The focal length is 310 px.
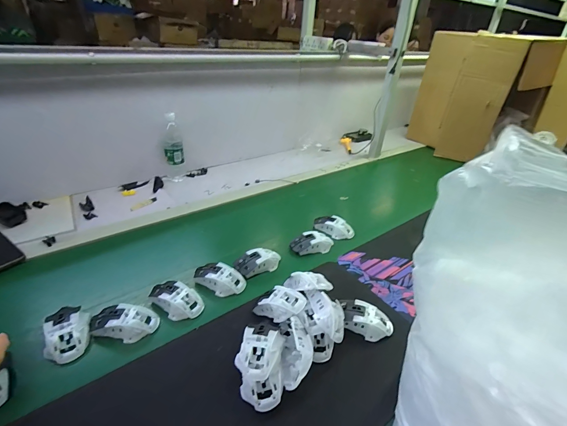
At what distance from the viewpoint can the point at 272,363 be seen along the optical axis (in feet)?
1.503

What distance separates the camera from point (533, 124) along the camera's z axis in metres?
1.476

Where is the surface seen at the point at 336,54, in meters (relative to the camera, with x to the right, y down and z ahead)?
(0.225, -0.676, 1.308)

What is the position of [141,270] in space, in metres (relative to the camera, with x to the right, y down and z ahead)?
(-0.333, 0.135, 0.718)

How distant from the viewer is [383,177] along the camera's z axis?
138.4 cm

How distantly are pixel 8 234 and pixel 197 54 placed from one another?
0.737 metres

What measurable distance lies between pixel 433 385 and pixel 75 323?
0.557 meters

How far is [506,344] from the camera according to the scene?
0.903ft

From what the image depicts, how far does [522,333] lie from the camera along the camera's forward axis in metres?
0.266

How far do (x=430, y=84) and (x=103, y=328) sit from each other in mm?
1636

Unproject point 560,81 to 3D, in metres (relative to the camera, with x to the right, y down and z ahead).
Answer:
(1.226, -0.580, 1.354)

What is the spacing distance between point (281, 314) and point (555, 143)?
61.91 inches

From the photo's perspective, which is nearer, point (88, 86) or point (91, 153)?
point (88, 86)

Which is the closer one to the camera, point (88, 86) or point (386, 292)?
point (386, 292)

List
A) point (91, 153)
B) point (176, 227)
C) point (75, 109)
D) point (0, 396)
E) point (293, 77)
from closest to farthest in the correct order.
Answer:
1. point (0, 396)
2. point (176, 227)
3. point (75, 109)
4. point (91, 153)
5. point (293, 77)

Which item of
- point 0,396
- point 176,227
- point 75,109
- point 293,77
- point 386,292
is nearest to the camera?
point 0,396

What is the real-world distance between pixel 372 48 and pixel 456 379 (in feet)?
4.081

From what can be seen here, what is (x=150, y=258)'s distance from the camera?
0.747 meters

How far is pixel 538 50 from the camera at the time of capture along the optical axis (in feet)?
4.467

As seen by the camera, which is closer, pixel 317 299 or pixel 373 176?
pixel 317 299

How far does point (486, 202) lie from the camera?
285 millimetres

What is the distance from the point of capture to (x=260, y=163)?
1.261 m

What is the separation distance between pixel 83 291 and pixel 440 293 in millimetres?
662
